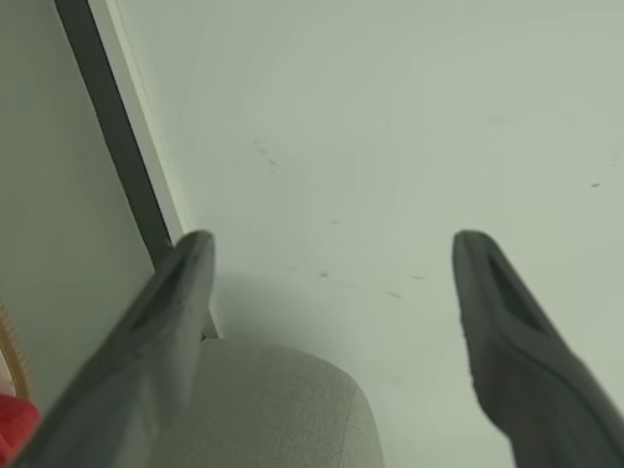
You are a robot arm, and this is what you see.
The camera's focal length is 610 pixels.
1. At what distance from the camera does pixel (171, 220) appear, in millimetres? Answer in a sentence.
Pixel (171, 220) appears at a camera distance of 794 millimetres.
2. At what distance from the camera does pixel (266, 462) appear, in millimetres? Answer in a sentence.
Pixel (266, 462) appears at a camera distance of 643 millimetres.
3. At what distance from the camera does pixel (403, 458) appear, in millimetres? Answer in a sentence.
Pixel (403, 458) appears at a camera distance of 1030 millimetres.
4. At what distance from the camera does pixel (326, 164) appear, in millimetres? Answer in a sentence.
Pixel (326, 164) appears at a camera distance of 719 millimetres.
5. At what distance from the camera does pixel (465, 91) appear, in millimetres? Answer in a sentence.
Pixel (465, 91) appears at a camera distance of 636 millimetres.
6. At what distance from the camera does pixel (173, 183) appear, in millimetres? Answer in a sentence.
Pixel (173, 183) appears at a camera distance of 773 millimetres.
